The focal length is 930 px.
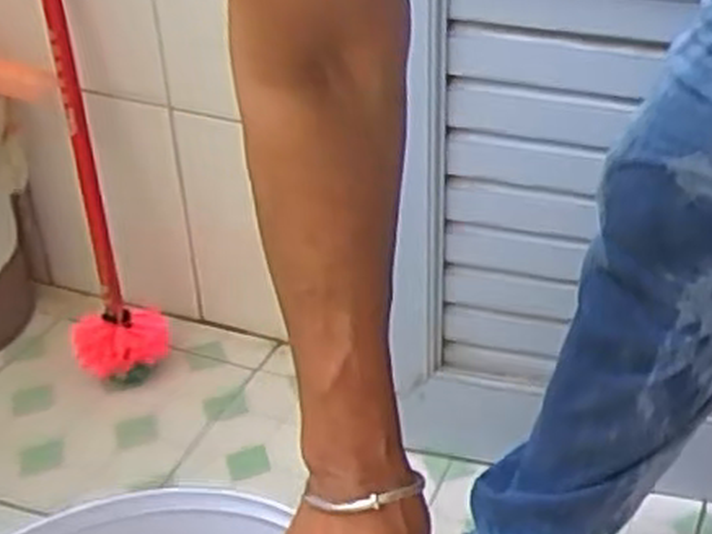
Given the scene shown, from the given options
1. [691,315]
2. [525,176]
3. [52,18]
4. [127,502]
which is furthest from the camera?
[52,18]

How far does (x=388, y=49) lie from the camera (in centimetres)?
41.2

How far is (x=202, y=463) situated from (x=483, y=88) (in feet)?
1.486

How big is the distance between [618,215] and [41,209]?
719 mm

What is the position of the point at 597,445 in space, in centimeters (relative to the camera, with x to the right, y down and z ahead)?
(16.0, 11.9, 60.0)

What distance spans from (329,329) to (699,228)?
0.206 metres

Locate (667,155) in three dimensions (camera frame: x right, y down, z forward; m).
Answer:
(0.165, -0.059, 0.476)

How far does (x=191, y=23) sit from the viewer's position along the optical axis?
0.943 metres

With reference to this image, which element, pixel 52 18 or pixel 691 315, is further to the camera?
pixel 52 18

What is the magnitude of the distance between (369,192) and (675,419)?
0.281m

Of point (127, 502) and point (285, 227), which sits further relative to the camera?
point (127, 502)

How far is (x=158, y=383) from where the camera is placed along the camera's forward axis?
1.010 metres

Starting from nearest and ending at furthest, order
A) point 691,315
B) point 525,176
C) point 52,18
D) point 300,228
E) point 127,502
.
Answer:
point 300,228, point 691,315, point 127,502, point 525,176, point 52,18

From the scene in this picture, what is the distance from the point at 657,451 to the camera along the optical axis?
596mm

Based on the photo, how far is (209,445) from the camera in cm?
94.5

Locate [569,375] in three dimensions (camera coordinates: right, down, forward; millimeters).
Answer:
(144, 73, 613)

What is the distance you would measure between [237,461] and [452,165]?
371 millimetres

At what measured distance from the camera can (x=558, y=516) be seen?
63.8 cm

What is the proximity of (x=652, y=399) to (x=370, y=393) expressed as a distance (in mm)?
214

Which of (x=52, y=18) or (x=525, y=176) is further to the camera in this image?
(x=52, y=18)

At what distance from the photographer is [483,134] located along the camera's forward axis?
2.415 feet

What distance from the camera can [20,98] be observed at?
1.005 meters

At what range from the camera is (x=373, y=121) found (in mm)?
428
